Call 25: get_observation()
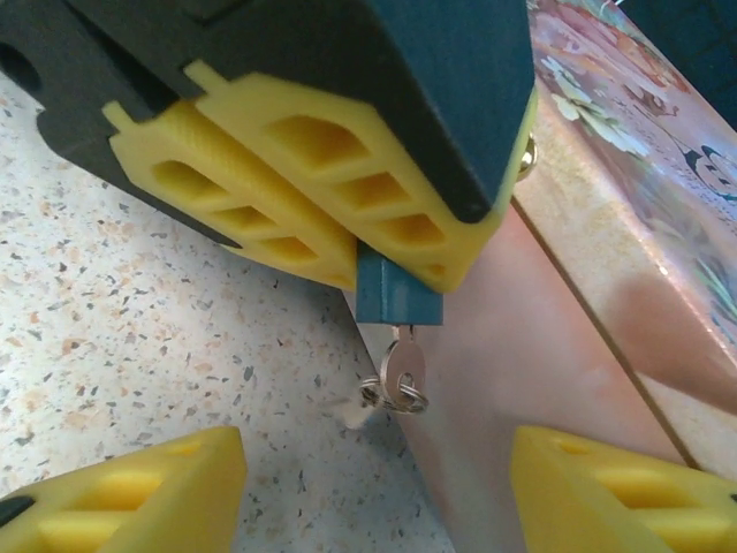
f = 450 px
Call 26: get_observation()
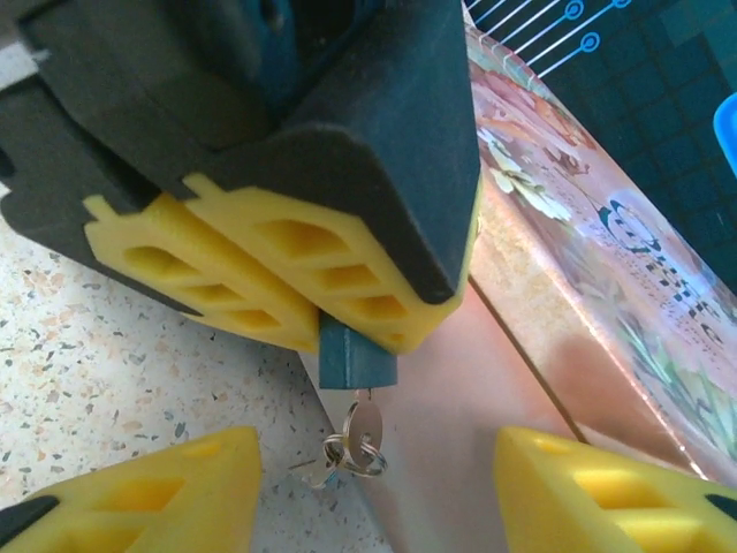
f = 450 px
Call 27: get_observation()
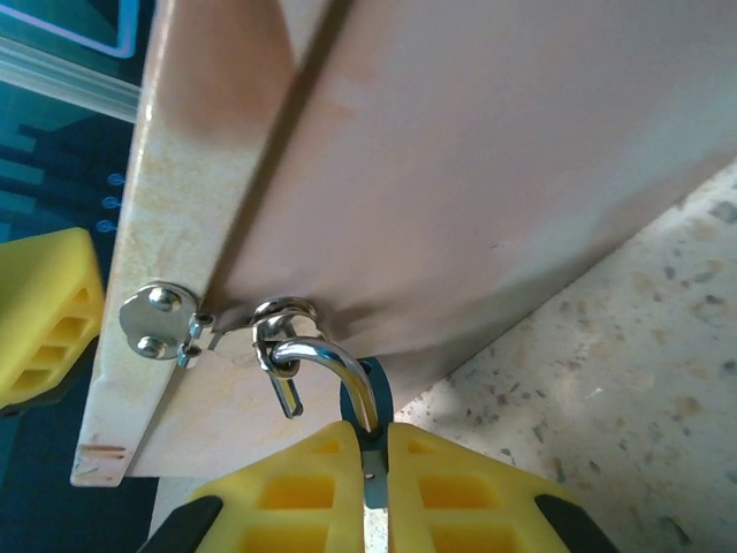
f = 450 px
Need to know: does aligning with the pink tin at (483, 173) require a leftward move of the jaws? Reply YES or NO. NO.
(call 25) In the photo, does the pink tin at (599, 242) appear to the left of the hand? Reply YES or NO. NO.
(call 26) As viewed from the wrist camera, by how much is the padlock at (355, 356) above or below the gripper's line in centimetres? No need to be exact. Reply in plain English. Approximately 2 cm up.
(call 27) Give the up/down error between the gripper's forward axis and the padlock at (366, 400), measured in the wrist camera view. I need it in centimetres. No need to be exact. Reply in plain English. Should be 1 cm up.
